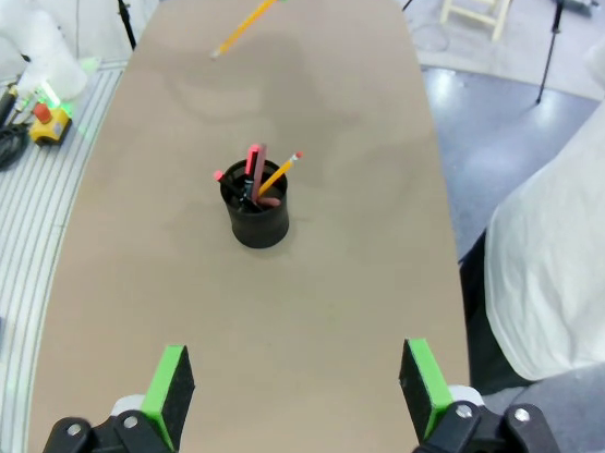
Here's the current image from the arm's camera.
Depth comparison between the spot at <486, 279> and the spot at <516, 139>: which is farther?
spot at <516, 139>
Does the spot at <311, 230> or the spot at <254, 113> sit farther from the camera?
spot at <254, 113>
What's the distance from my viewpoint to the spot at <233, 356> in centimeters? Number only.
47.7
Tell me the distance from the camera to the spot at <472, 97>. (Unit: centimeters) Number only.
204.1
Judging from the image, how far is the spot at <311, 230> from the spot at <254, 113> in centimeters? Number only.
24.4
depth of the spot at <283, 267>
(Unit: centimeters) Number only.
53.5
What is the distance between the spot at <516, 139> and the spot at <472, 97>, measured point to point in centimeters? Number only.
35.2
